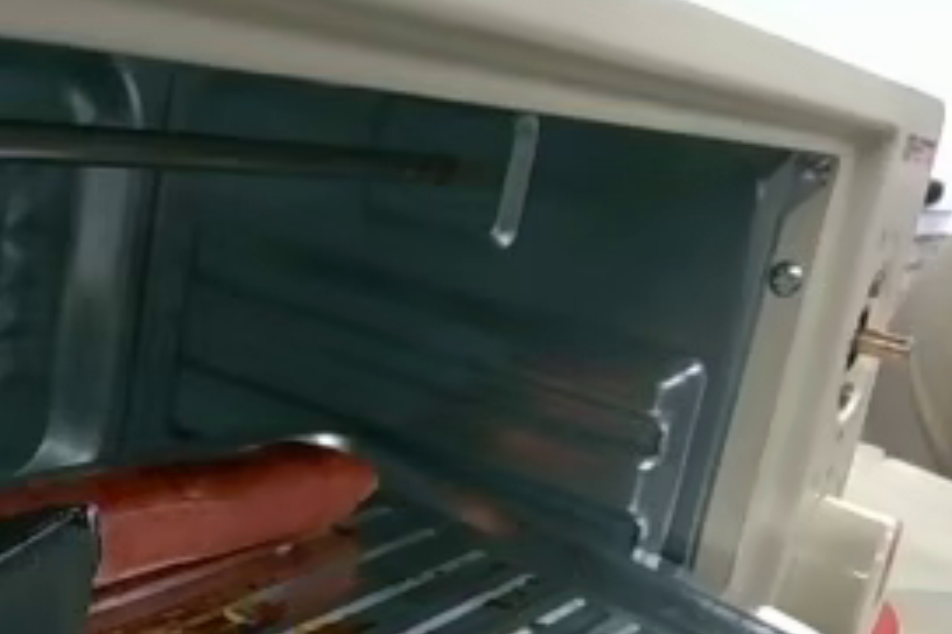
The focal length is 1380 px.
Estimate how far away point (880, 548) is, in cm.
35.1
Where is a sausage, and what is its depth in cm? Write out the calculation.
Pixel: (194, 509)
Endpoints: (145, 468), (163, 565)
Apparent size = √((163 − 145)² + (565 − 468)²) = 99 px
Actual size ≈ 2.3 cm
Depth = focal length × actual size ÷ apparent size = 1380 × 2.3 ÷ 99 = 32.1 cm
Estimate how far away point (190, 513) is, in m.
0.31
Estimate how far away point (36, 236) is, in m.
0.36
